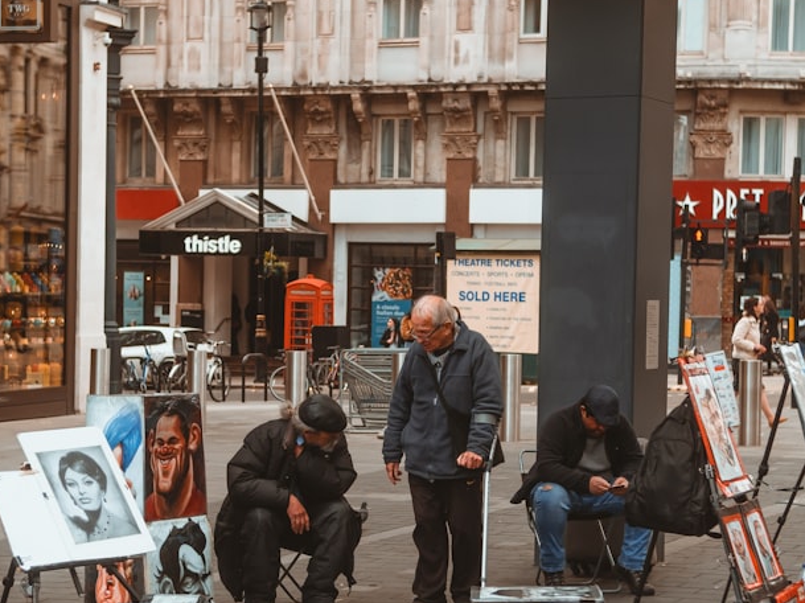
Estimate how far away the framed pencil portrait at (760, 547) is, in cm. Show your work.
Edges: (746, 501), (775, 581)
Real size ≈ 36.6 cm
Apparent size = sqrt((775 - 746)^2 + (581 - 501)^2) = 85 px
Focal length ≈ 1740 px
Depth = focal length * real size / apparent size = 1740 * 36.6 / 85 = 749.2 cm
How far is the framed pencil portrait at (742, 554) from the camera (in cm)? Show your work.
Edges: (728, 507), (755, 592)
Real size ≈ 36.6 cm
Apparent size = sqrt((755 - 728)^2 + (592 - 507)^2) = 89 px
Depth = focal length * real size / apparent size = 1740 * 36.6 / 89 = 715.6 cm
